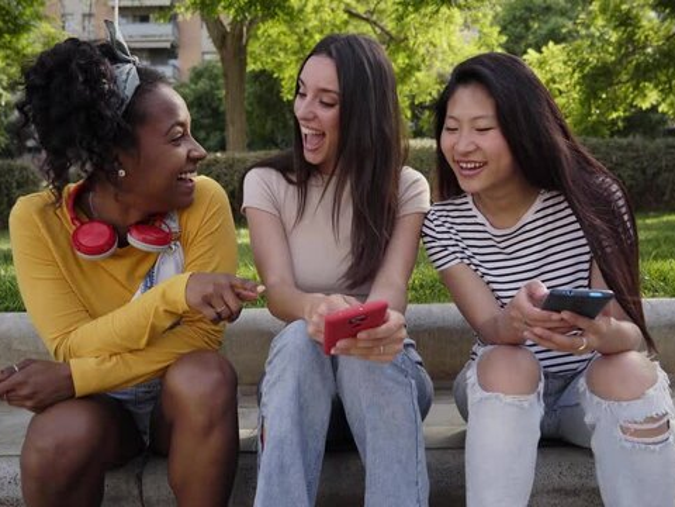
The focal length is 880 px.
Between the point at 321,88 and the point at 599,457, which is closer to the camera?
the point at 599,457

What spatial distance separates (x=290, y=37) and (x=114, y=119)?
1406 cm

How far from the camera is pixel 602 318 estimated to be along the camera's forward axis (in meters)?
2.56

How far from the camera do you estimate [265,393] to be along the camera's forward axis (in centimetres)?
262

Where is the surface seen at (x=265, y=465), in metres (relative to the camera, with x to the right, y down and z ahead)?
(-0.20, 0.59, 2.48)

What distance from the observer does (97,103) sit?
2717 millimetres

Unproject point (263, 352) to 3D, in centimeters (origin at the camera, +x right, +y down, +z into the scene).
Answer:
(-33, 45, 401)

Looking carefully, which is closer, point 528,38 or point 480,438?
point 480,438

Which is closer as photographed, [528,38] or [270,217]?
[270,217]

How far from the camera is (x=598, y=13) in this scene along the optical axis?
41.2 feet

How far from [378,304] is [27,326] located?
2.20 m

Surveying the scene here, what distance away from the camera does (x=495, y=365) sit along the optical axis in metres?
2.58

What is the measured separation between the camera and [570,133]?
2980 millimetres

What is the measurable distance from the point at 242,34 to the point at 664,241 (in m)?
10.4

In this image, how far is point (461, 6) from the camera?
9214 millimetres

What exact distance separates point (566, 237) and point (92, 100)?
1577 millimetres

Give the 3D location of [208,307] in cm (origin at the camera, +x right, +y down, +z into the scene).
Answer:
(-37, 16, 255)

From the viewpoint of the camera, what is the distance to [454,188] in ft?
10.3

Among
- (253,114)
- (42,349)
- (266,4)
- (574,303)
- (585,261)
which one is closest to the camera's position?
(574,303)

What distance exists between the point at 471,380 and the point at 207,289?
2.73 ft

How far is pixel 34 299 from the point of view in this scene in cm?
279

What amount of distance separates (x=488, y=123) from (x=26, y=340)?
2.36 metres

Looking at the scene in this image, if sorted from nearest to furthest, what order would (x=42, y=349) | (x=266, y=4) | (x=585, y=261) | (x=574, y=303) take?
1. (x=574, y=303)
2. (x=585, y=261)
3. (x=42, y=349)
4. (x=266, y=4)
